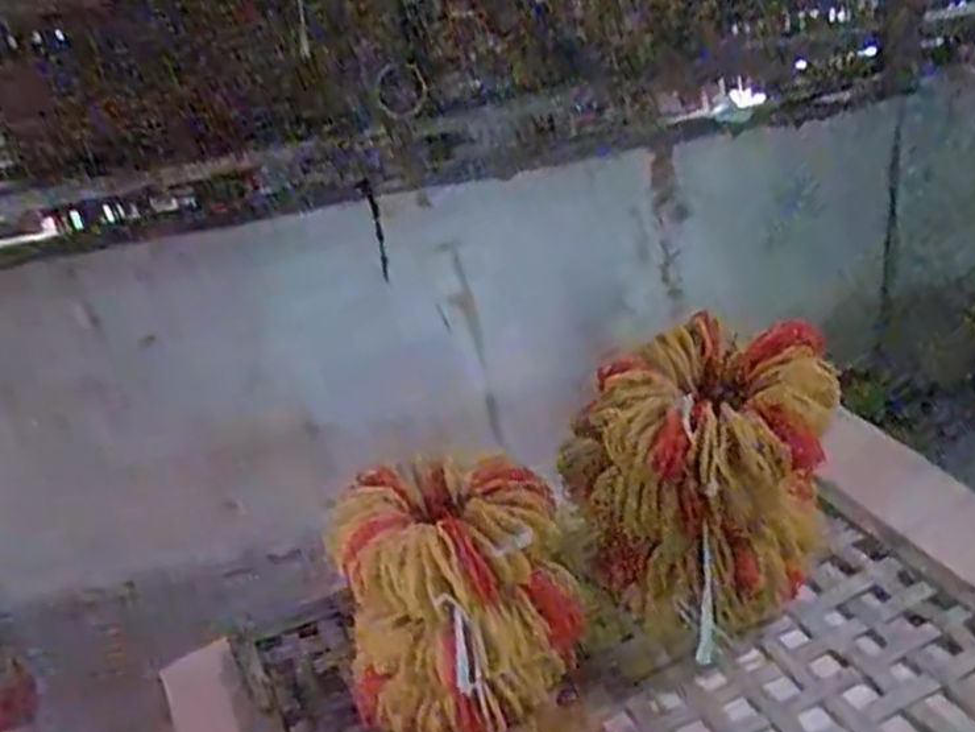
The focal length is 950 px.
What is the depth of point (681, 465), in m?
0.729
